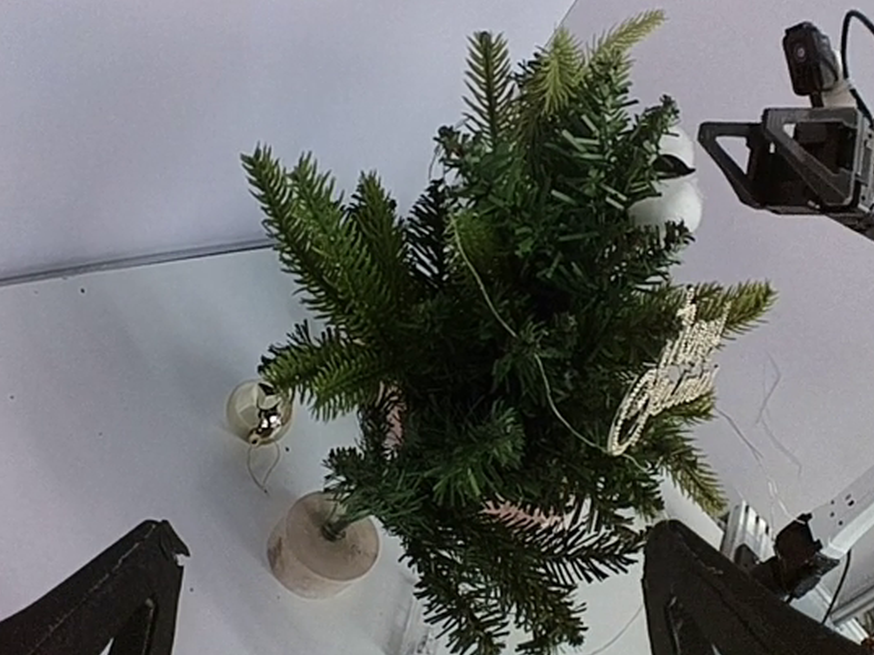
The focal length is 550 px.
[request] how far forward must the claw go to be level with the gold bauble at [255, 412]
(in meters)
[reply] Approximately 0.279 m
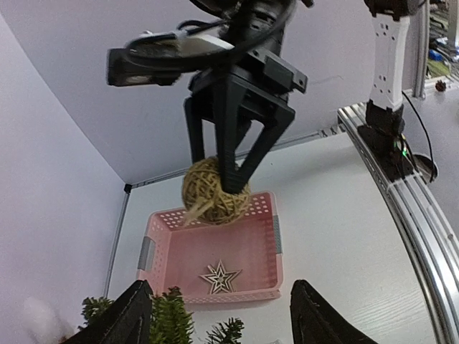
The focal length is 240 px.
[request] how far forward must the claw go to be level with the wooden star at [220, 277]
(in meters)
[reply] Approximately 0.270 m
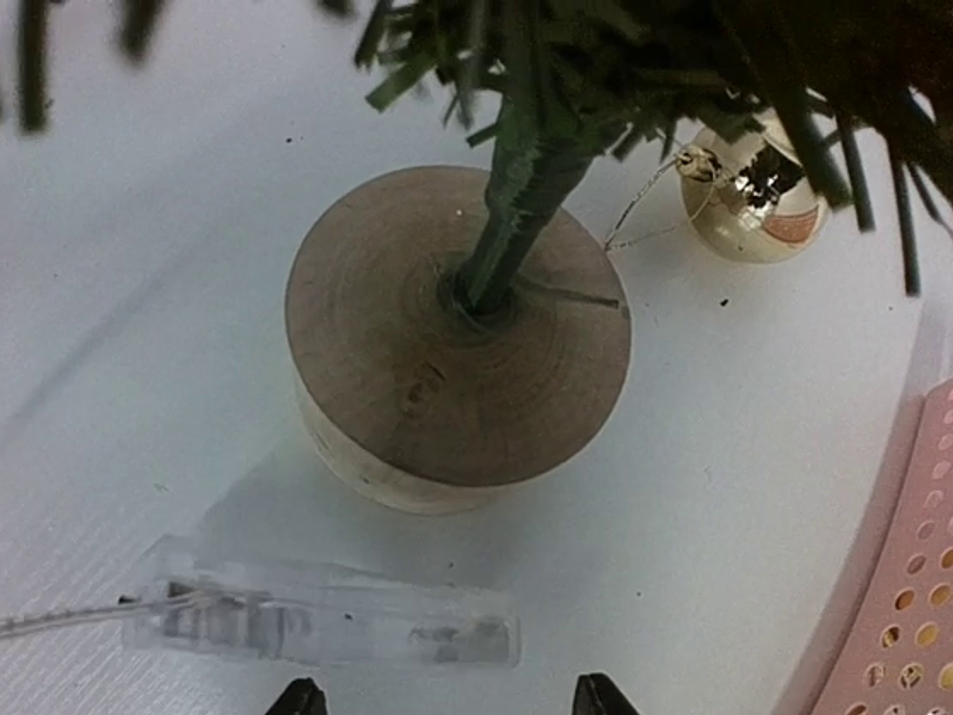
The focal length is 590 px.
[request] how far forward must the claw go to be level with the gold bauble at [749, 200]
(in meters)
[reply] Approximately 0.124 m
